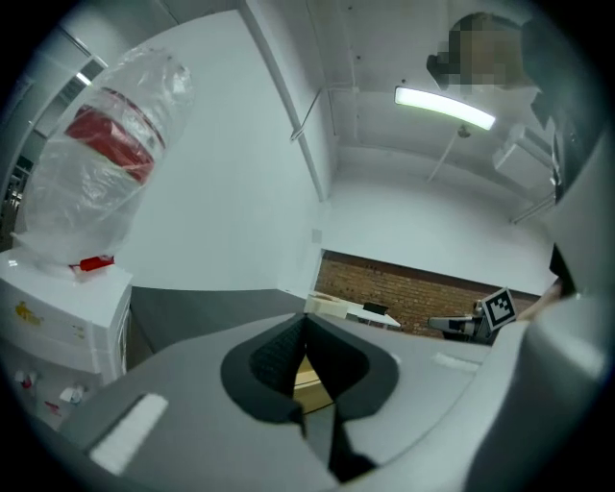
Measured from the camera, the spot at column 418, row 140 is 1.51 meters away.
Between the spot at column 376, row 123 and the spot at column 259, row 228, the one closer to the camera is the spot at column 259, row 228.
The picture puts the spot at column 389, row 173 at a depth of 2.12 meters.
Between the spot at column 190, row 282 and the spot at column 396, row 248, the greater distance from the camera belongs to the spot at column 396, row 248.
